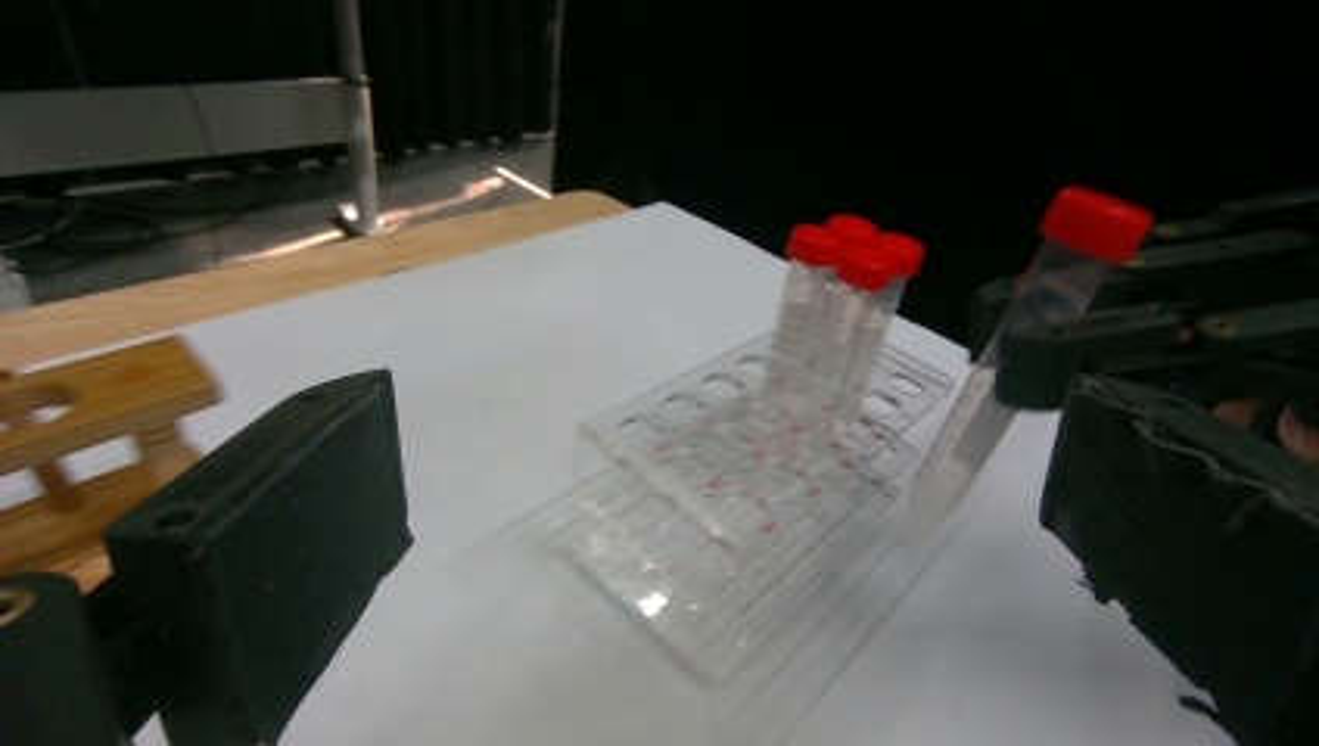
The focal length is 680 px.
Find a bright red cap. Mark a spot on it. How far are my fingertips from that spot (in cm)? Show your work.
Where the fingertips would meet: pixel (721, 412), depth ≈ 11.2 cm
Bright red cap: pixel (1093, 225), depth ≈ 15.3 cm
Ahead = object depth - fingertip depth = 15.3 - 11.2 = 4.1 cm
Right of the fingertips ≈ 8.9 cm
Down from the fingertips ≈ -4.0 cm
Total distance = sqrt(ahead^2 + right^2 + down^2) = sqrt(4.1^2 + 8.9^2 + (-4.0)^2) = 10.6 cm
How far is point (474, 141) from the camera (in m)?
2.370
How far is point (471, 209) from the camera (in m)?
1.966
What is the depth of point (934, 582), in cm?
30.0
